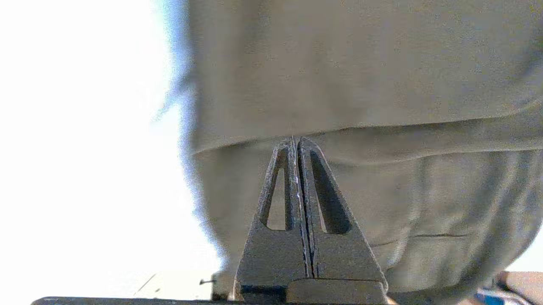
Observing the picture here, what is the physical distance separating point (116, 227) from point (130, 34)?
175 mm

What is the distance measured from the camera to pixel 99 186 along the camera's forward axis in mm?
243

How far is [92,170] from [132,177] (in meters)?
0.03

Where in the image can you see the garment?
[361, 76]

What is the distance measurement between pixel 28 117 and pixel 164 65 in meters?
0.11

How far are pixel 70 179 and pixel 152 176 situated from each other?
6.6 cm

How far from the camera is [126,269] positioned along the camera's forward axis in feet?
0.94

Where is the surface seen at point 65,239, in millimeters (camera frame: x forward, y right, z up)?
(255, -191, -78)

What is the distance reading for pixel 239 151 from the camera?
259 mm

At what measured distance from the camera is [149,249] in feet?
0.93

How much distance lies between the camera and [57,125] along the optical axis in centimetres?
21.9

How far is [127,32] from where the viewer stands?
20.5 cm

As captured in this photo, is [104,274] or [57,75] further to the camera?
[104,274]

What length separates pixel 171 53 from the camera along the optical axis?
0.699 ft

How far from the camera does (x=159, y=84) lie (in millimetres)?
223

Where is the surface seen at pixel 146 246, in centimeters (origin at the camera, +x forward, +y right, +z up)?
(28.0, -12.6, -9.2)
